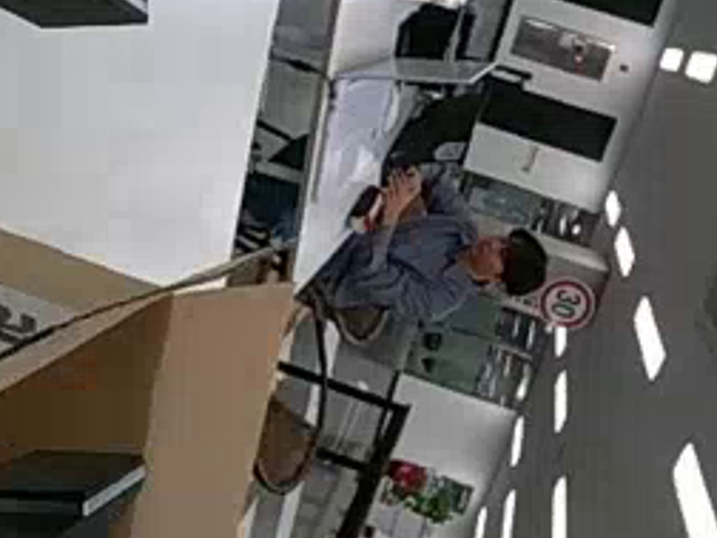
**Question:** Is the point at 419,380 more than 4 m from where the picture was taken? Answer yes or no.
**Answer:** yes

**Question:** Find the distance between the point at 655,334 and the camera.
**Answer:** roughly 4.62 m

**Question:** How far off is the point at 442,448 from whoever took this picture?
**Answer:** roughly 8.29 m

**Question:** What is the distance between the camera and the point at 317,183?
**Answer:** roughly 1.15 m

